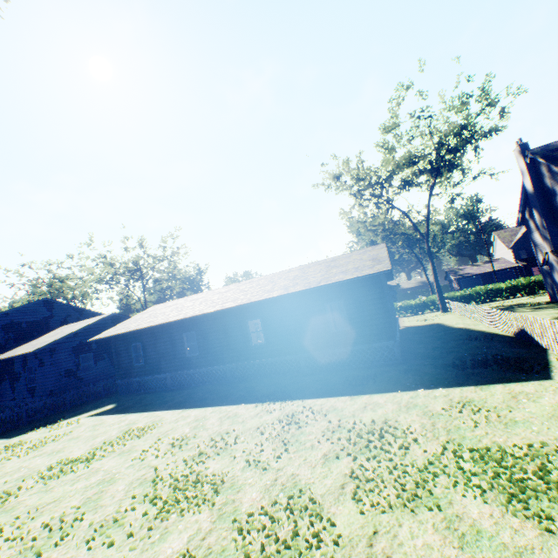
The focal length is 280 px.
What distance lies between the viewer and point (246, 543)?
450cm

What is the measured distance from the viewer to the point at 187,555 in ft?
14.8

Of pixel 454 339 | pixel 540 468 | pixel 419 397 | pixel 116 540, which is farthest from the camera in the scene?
pixel 454 339

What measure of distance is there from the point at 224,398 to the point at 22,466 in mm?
7662

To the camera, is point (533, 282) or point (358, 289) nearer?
point (358, 289)

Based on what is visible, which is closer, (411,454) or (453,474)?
(453,474)

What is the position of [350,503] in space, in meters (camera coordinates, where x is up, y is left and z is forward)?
(-3.94, -1.25, 4.90)

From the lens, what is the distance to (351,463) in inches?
240

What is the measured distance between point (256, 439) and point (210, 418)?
359 centimetres

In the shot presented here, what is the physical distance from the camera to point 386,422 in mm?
7559

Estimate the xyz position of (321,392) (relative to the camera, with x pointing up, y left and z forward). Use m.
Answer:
(-4.70, -1.75, 11.52)

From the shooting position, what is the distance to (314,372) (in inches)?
603

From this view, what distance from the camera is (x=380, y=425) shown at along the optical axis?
755 centimetres

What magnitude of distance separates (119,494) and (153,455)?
6.28ft

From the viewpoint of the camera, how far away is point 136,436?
10867 mm

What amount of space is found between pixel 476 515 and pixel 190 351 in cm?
2774

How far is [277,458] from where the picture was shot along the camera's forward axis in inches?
273

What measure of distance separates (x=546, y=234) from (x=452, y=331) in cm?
1020

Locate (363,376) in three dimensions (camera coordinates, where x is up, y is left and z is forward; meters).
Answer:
(-4.36, -3.77, 12.52)

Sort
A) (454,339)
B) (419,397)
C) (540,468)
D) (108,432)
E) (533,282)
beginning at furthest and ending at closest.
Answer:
(533,282) > (454,339) > (108,432) > (419,397) > (540,468)

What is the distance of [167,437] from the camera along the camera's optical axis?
10.1 m

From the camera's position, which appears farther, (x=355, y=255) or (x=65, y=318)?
(x=65, y=318)

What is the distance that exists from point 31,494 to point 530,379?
14.9 metres
